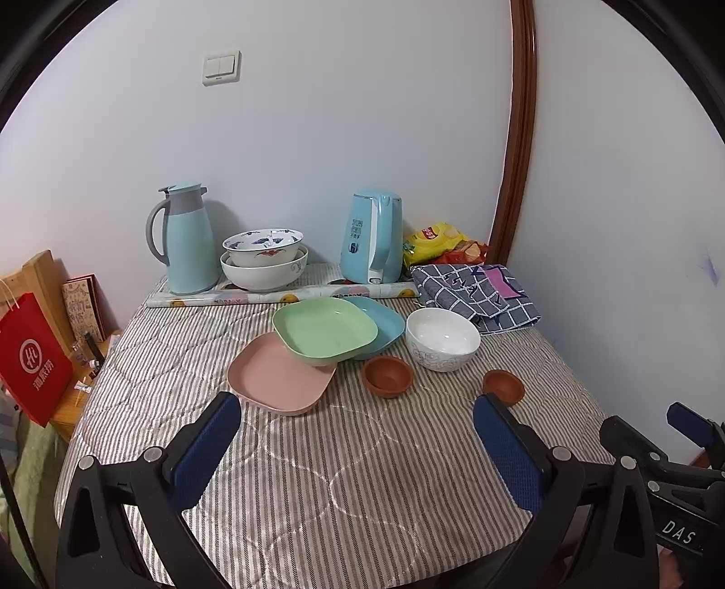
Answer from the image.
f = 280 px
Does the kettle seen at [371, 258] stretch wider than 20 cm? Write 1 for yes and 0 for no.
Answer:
0
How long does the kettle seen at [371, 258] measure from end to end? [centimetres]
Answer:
I'd put the kettle seen at [371, 258] at 19.7 cm.
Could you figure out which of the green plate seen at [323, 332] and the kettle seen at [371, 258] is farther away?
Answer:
The kettle, I'd say.
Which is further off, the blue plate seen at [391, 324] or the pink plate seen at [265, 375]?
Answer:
The more distant is the blue plate.
